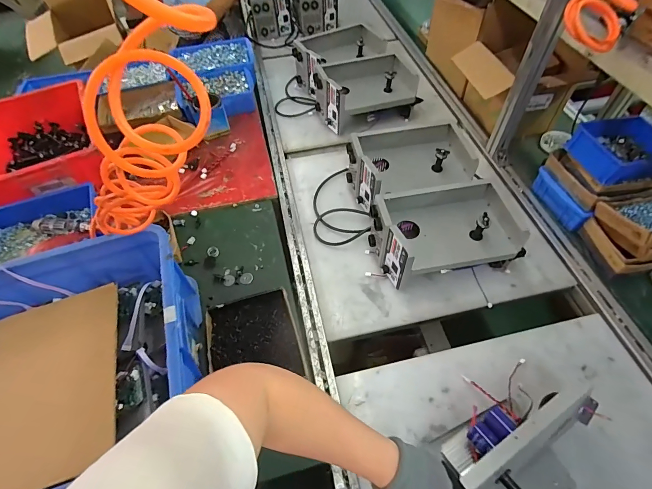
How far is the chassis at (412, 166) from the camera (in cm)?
91.4
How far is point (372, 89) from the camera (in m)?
1.071
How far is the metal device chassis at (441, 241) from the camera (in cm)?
79.1
